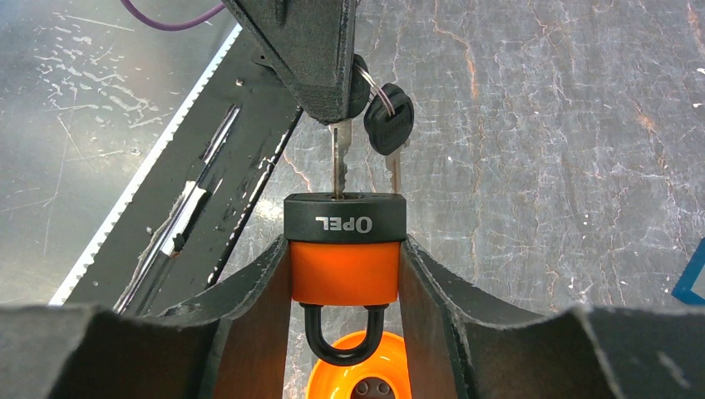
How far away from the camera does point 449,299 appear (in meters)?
0.08

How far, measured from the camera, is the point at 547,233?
317mm

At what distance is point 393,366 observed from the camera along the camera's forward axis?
0.26 metres

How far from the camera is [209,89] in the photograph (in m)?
0.40

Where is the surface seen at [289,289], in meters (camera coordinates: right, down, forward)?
(-0.022, 0.031, 0.127)

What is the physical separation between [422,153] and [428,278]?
0.27m

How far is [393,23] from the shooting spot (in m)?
0.43

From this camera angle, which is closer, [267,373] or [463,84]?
[267,373]

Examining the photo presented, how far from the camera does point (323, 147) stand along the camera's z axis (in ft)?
1.20

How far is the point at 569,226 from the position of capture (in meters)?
0.32

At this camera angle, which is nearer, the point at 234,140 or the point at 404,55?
the point at 234,140

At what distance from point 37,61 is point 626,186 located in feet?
2.16

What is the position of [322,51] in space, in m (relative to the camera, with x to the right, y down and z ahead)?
(-0.009, -0.050, 0.120)

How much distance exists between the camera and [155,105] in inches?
15.51

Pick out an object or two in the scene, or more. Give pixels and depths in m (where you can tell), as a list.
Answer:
- small orange padlock [343,270]: 0.131 m
- thin silvery blade [337,166]
- closed black shackle [343,337]: 0.267 m

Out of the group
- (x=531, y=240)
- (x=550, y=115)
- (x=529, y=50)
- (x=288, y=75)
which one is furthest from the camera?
(x=529, y=50)

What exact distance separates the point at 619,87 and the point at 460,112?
170mm

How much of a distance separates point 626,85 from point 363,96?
38.2 centimetres
